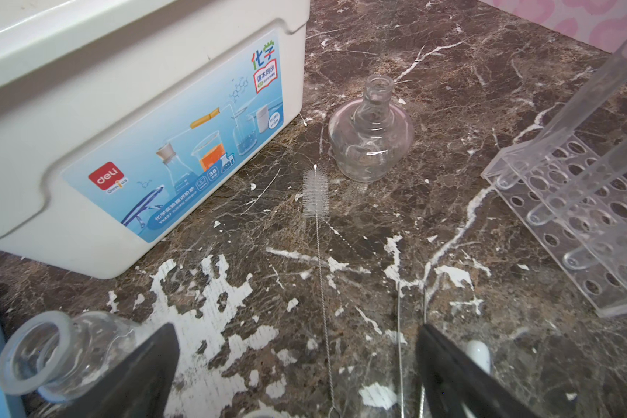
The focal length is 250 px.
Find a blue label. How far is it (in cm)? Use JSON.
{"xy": [152, 172], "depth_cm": 18.4}
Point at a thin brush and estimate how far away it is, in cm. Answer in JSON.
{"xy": [315, 192], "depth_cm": 25.5}
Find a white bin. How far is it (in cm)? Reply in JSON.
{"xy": [103, 71], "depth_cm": 12.6}
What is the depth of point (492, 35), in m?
0.383
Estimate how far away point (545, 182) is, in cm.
20.8
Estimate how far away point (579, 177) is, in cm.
17.8
